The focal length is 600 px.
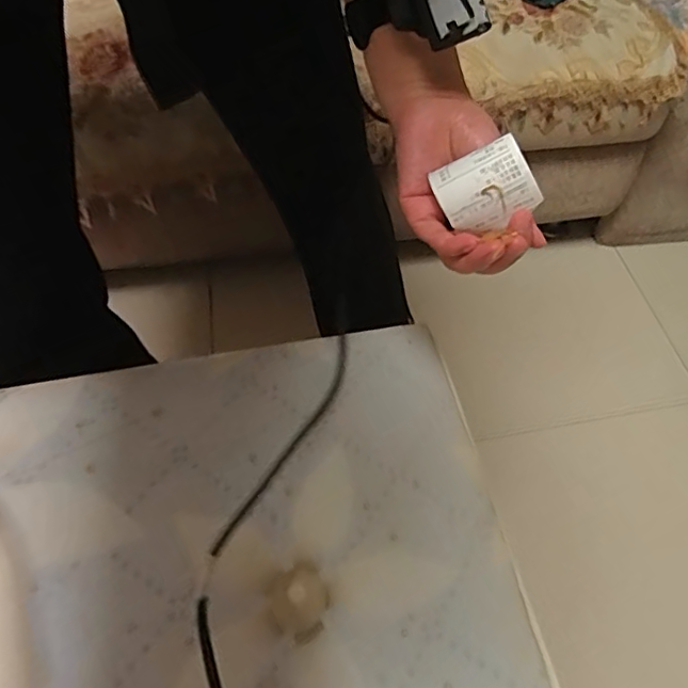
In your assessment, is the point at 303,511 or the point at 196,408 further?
the point at 196,408

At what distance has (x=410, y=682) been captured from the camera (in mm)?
368

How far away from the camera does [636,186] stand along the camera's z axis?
1043 millimetres

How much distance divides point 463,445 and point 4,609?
1.089 feet

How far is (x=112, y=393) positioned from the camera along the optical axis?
1.599 ft

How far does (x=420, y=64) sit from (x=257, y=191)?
1.744 ft

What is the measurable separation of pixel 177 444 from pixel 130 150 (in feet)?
1.573

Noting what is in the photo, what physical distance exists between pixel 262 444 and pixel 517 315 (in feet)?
3.032

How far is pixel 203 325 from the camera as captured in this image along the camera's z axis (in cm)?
108.5

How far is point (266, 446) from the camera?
1.511 feet

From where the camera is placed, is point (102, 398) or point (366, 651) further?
point (102, 398)

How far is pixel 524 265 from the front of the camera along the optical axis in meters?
1.276

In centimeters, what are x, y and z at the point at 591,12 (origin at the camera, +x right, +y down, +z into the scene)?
(37.6, -50.6, 83.2)

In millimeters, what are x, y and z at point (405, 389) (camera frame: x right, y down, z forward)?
(52, 34, 481)

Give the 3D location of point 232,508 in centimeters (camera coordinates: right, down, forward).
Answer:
(-7.1, 10.8, 43.4)

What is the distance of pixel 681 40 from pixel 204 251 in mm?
872

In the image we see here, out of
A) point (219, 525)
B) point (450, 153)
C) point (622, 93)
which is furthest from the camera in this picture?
point (622, 93)

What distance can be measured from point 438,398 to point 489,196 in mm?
188

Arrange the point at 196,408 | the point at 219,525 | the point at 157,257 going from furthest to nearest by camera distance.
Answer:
1. the point at 157,257
2. the point at 196,408
3. the point at 219,525

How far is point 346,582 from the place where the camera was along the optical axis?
0.402m

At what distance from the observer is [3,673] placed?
16.9cm

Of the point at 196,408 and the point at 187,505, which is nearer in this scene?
the point at 187,505

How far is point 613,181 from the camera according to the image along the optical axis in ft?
3.181
